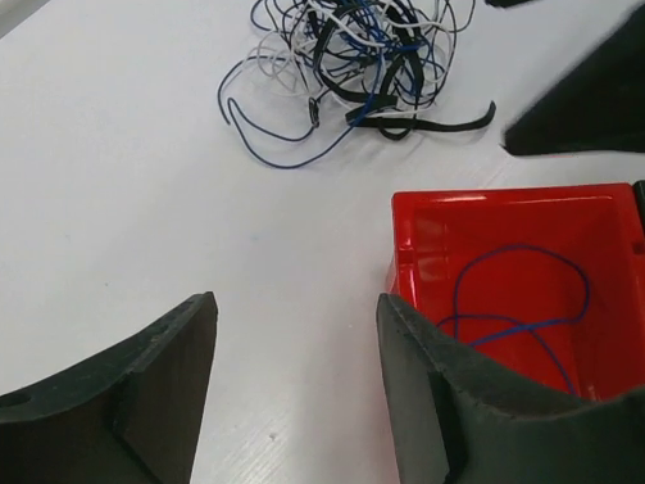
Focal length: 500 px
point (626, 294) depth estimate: 24.4 cm
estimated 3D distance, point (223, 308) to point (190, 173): 10.1 cm
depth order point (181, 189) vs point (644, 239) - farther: point (181, 189)
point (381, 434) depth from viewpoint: 28.9 cm
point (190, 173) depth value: 35.3 cm
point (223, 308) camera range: 31.8 cm
